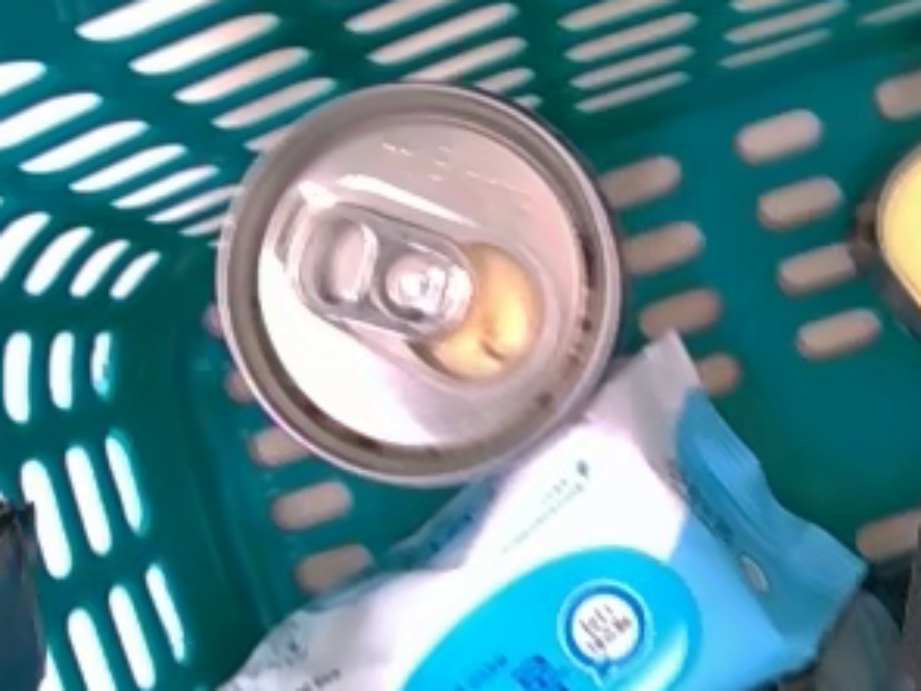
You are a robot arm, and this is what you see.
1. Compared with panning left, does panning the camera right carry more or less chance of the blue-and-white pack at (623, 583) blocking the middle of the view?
more
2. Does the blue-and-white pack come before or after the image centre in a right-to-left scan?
before
